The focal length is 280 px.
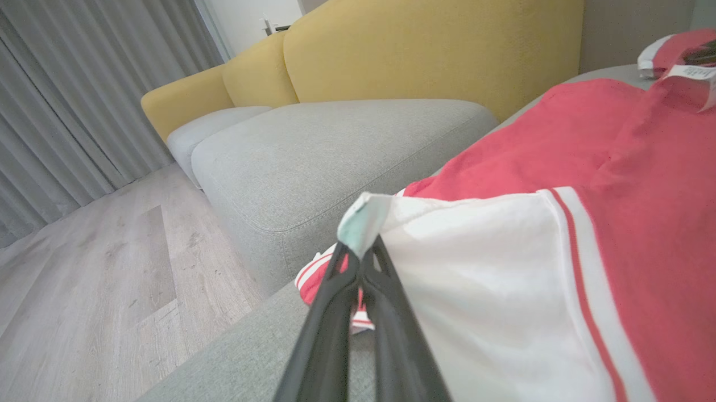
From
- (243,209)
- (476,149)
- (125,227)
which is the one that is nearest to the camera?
(476,149)

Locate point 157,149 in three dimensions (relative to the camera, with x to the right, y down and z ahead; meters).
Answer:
(-2.009, -0.517, 2.771)

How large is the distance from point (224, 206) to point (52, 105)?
295.8 centimetres

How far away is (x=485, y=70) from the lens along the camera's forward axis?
0.62 m

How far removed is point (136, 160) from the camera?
268.6 cm

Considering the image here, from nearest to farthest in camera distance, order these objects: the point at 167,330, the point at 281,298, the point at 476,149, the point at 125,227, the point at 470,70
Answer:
1. the point at 281,298
2. the point at 476,149
3. the point at 470,70
4. the point at 167,330
5. the point at 125,227

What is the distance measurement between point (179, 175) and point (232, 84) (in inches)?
34.64

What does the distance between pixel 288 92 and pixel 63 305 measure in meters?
1.35

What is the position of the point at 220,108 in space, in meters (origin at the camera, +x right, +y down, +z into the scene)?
(-1.109, -0.749, 2.257)

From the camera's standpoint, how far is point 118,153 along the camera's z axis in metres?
2.59

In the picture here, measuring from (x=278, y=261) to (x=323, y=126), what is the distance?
0.37m

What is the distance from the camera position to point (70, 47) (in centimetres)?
223.6

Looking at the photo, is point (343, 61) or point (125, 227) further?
point (125, 227)

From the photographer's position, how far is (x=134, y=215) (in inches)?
69.19

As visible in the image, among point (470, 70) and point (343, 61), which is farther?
point (343, 61)

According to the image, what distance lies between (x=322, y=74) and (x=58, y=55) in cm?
266.8

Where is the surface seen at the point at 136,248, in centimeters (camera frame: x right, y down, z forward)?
(-106.9, 22.8, 130.2)

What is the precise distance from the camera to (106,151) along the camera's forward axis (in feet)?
8.30

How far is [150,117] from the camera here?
2.12 metres

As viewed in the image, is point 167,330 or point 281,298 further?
point 167,330

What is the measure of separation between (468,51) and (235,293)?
887 millimetres

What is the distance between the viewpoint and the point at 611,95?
0.30m

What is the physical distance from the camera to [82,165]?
2444 millimetres
